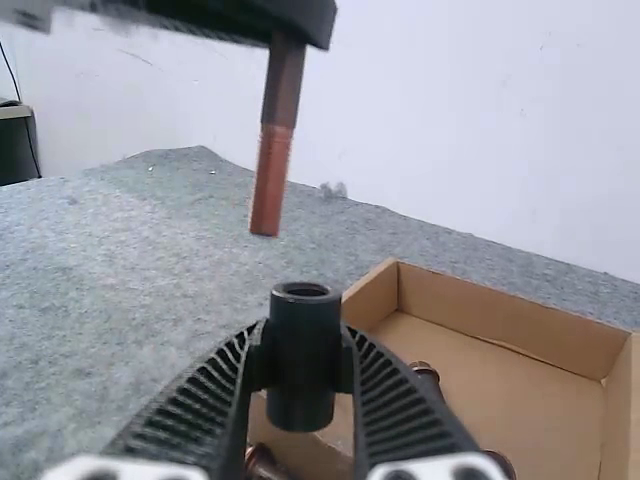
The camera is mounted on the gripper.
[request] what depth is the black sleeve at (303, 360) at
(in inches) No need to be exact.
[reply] 4 inches
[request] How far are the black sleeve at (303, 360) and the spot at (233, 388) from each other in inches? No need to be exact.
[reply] 1 inch
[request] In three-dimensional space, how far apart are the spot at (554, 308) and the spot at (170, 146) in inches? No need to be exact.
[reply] 24 inches
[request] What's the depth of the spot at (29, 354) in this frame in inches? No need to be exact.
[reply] 11 inches
